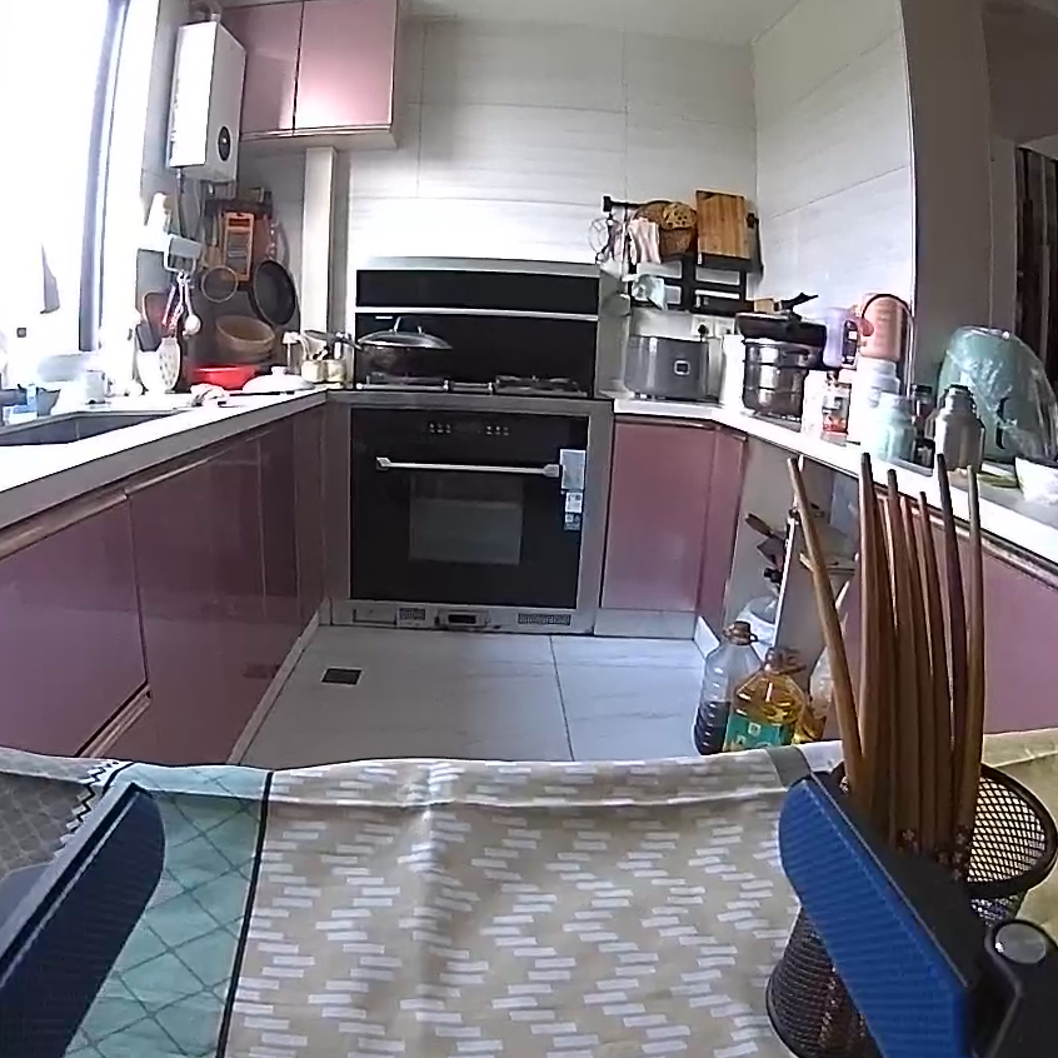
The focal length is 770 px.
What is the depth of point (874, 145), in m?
1.670
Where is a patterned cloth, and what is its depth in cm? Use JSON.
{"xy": [504, 1008], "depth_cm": 25.4}
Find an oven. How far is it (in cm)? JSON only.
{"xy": [479, 508], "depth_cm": 248.7}
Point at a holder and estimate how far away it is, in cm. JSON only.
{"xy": [1011, 858], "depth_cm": 20.7}
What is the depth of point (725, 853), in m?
0.346
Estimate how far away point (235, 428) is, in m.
1.524
